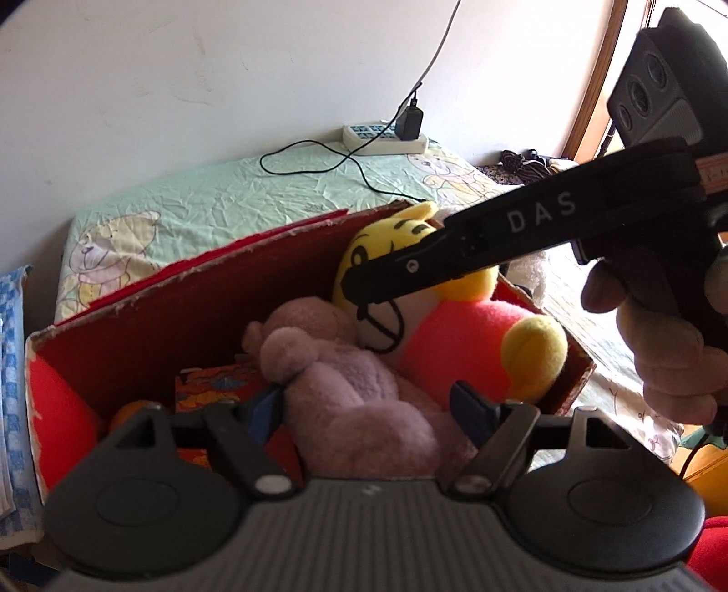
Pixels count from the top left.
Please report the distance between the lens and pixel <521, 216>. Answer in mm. 81
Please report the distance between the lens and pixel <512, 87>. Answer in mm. 817
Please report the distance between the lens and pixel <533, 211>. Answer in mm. 79
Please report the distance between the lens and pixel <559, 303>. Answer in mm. 411
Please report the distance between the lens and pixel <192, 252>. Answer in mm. 372
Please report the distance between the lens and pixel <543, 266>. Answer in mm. 360
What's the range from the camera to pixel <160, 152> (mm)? 449
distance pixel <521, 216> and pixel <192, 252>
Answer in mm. 394
